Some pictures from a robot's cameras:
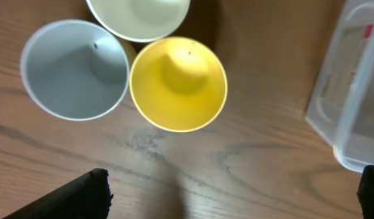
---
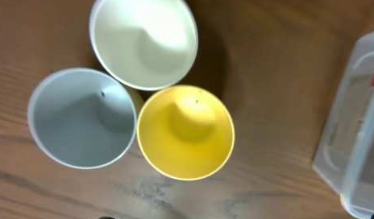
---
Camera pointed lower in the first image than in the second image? Yes
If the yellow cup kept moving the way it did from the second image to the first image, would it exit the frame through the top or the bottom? The top
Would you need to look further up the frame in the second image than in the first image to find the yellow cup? No
